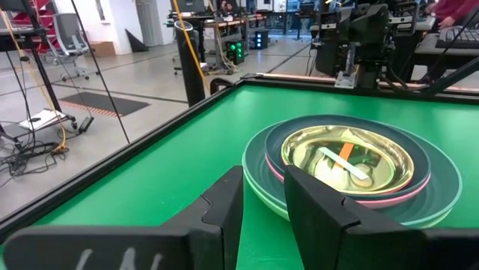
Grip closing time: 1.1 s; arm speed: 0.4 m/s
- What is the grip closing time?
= 1.1 s
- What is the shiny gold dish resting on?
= The shiny gold dish is resting on a stack of other round dishes.
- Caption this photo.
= A black gripper reaches toward a stack of round dishes in a workshop.
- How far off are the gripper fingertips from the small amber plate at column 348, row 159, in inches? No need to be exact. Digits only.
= 10
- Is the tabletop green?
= Yes, it is green.
